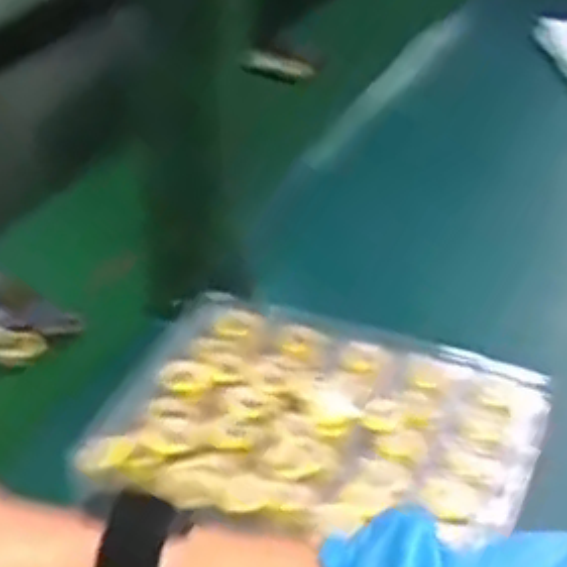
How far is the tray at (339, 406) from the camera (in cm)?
50.2
